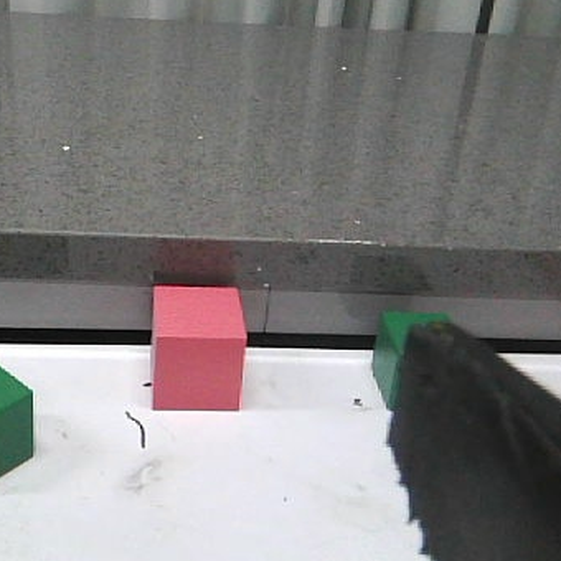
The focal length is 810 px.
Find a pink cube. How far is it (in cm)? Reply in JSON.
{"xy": [200, 325], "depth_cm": 53.1}
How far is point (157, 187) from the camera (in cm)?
63.8
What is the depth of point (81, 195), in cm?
61.9
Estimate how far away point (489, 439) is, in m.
0.088
